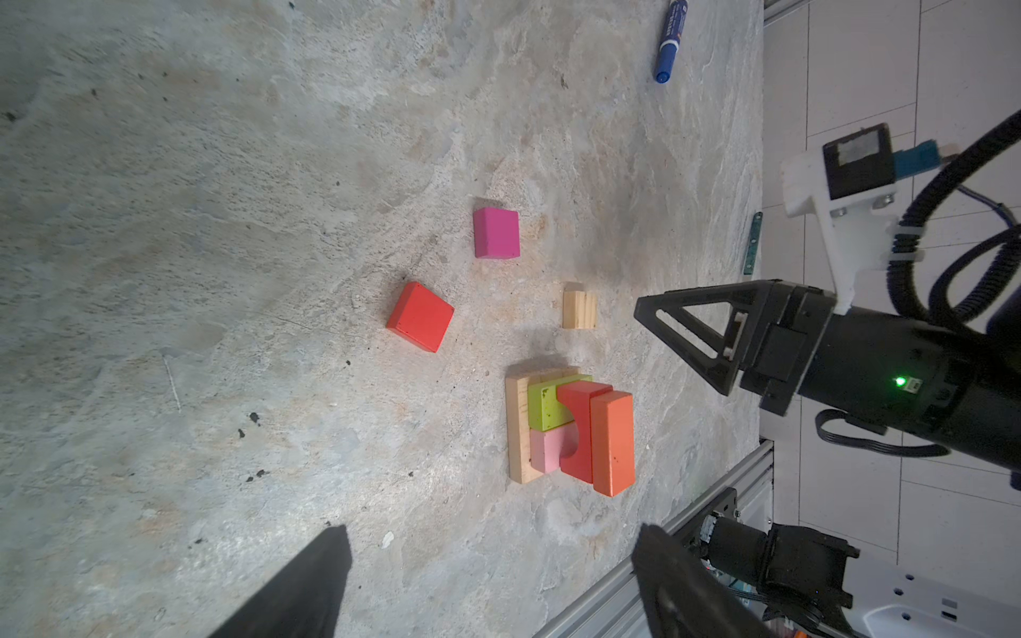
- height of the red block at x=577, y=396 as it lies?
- 2 inches
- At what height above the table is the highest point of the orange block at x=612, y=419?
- 3 inches
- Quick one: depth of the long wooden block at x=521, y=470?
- 11 inches
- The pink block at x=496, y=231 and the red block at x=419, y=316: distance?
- 3 inches
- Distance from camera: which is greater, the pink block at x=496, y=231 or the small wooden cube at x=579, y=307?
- the small wooden cube
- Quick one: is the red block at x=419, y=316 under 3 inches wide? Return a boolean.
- true
